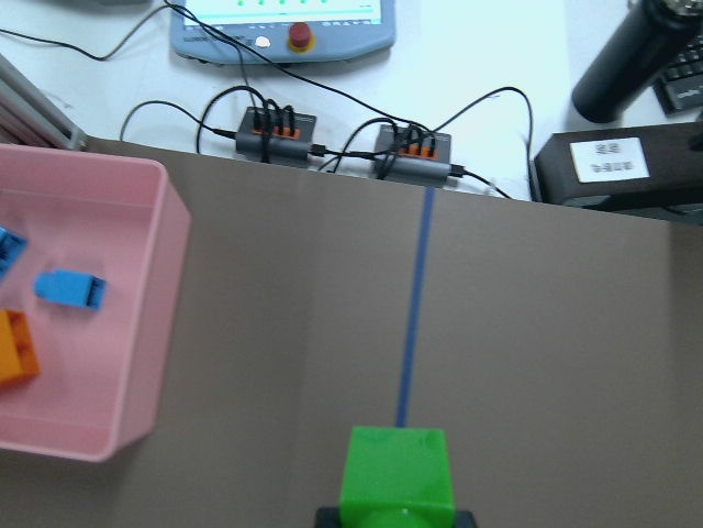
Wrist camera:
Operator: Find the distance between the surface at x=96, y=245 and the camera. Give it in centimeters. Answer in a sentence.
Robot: The camera is separated from the surface at x=96, y=245 by 51.8 cm.
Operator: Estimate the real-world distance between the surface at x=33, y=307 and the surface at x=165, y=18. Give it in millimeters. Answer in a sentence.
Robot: The segment joining the surface at x=33, y=307 and the surface at x=165, y=18 has a length of 442 mm.
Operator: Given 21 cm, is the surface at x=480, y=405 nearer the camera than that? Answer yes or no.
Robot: no
